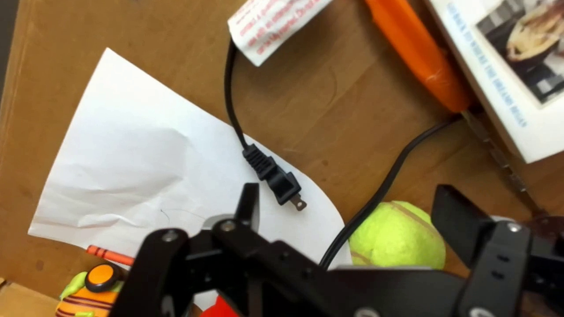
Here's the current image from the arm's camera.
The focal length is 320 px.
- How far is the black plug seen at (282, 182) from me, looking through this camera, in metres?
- Its depth is about 0.219 m.
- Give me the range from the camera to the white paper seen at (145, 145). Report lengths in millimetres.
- Around 226 mm.
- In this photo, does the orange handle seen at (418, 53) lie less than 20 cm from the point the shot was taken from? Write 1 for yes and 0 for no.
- 1
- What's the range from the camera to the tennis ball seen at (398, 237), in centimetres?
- Roughly 19.9 cm.
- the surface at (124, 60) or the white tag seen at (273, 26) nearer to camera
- The white tag seen at (273, 26), by the look of it.
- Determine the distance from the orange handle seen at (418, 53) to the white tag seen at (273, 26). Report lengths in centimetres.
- Straight line: 7.7 cm.
